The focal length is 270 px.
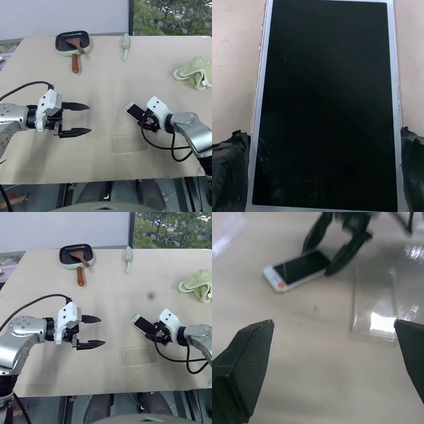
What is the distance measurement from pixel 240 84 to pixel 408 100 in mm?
69

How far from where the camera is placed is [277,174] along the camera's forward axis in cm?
9.1

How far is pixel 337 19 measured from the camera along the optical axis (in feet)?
0.385

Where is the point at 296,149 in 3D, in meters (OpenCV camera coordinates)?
(-0.008, 0.015, 0.094)

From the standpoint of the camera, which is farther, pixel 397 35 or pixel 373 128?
pixel 397 35

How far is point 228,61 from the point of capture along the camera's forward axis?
0.369 feet

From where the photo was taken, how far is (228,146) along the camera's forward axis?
0.088 meters

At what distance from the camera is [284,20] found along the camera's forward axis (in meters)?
0.116

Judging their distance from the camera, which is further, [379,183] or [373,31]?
[373,31]

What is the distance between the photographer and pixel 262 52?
110 millimetres

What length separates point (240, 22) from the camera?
0.119m

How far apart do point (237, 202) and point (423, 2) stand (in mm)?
117

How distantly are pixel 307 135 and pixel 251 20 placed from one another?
0.196 ft

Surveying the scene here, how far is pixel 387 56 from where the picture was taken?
11.1cm

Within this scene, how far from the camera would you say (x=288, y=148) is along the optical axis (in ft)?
0.309

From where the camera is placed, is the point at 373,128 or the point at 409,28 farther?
the point at 409,28

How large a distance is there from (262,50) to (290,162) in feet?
0.158

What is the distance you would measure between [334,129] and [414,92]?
0.131 ft

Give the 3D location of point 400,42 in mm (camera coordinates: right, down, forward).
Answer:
(36, -28, 122)

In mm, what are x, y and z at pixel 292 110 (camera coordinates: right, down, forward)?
(-10, 2, 100)

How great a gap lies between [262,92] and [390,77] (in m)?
0.050
